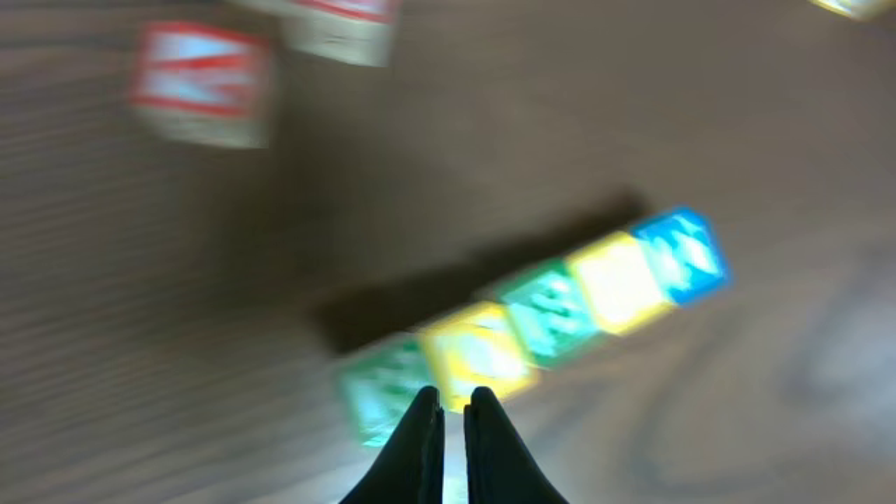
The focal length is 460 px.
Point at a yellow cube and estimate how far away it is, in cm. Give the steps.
Location: (473, 352)
Endpoints: (434, 374), (517, 338)
Span in pixels = √((517 − 434)² + (374 − 338)²) = 90 px
Actual span ≈ 3.2 cm
Distance from the camera = focal length × actual span / span in pixels = 460 × 3.2 / 90 = 16.4 cm
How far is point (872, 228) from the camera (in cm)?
24.5
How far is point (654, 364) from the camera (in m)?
0.204
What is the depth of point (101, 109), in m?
0.167
